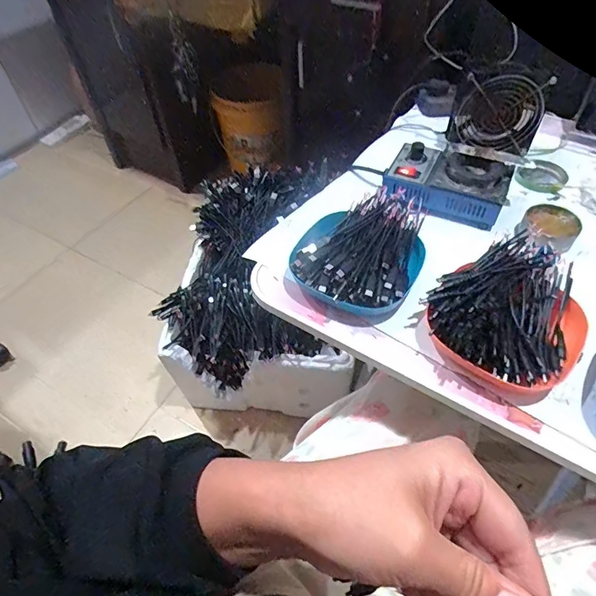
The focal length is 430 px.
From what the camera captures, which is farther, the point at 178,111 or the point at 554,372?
the point at 178,111

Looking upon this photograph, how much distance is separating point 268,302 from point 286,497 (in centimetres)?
29.0

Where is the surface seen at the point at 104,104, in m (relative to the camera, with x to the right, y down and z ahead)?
(-0.618, -0.618, 1.383)

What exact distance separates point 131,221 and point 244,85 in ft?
1.769

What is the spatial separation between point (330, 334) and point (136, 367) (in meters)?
0.741

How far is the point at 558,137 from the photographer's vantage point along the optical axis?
0.669 metres

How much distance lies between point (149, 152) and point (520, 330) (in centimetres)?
141.4

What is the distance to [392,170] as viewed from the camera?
57.5cm

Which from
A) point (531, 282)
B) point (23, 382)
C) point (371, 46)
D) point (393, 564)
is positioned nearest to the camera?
point (393, 564)

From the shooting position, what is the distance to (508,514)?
185 mm

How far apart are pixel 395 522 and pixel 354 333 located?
0.283 m

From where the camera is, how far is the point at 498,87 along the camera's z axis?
1.905ft

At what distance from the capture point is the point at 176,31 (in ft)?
3.340

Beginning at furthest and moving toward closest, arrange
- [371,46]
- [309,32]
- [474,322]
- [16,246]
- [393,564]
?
1. [16,246]
2. [309,32]
3. [371,46]
4. [474,322]
5. [393,564]

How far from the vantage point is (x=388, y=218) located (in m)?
0.498

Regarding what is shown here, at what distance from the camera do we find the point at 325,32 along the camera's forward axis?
84.2cm

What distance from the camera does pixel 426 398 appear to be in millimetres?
520

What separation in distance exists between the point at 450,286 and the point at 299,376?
494 mm

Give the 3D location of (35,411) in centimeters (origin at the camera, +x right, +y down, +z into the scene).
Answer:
(-59.7, 25.8, 98.4)

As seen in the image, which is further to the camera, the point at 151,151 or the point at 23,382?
the point at 151,151

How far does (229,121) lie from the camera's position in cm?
129.6

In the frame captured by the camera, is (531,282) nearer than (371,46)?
Yes

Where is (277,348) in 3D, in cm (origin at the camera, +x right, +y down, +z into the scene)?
(-3.6, 8.9, 76.3)
